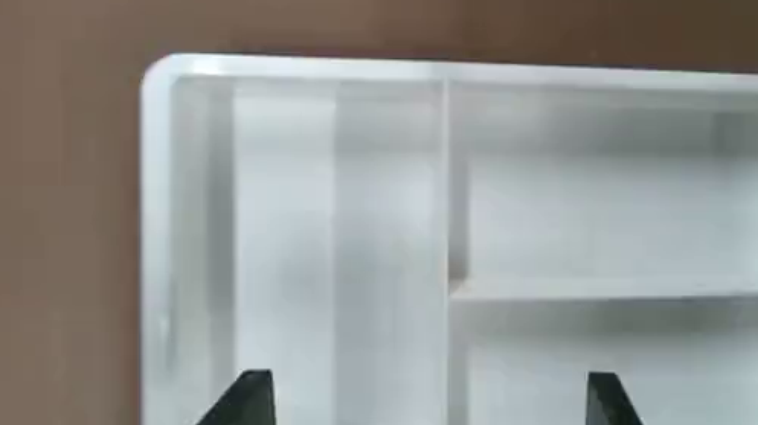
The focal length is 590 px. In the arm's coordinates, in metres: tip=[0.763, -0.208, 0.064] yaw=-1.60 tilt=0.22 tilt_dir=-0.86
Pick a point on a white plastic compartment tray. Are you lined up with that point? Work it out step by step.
White plastic compartment tray: pixel (433, 239)
Where the gripper would land: (418, 337)
Offset right in the picture ≈ 0.005 m
Offset up in the picture ≈ 0.035 m
Picture right, in the arm's axes = (cos(yaw), sin(yaw)) = (cos(-1.60), sin(-1.60)) = (-0.029, -1.000)
Picture up, in the arm's axes = (-sin(yaw), cos(yaw)) = (1.000, -0.029)
Move = offset right × picture right + offset up × picture up = 0.005 × (-0.029, -1.000) + 0.035 × (1.000, -0.029) = (0.035, -0.006) m
New position = tip + move = (0.763, -0.208) + (0.035, -0.006) = (0.798, -0.214) m
Length of the move = √(0.035² + (-0.006)²) = 0.036 m
Lined up (within 0.02 m)? 0.036 ≥ 0.02, so no
